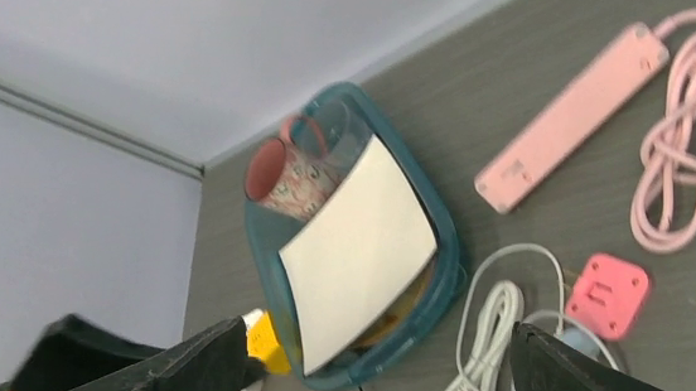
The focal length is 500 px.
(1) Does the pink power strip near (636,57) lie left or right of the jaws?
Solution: right
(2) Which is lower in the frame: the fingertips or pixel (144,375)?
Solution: pixel (144,375)
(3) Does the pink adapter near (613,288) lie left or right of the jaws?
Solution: right
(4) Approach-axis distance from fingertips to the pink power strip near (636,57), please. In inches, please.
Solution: 13.1 inches
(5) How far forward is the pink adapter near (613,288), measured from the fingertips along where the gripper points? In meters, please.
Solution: 0.170 meters
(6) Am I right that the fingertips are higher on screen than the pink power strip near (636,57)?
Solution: no
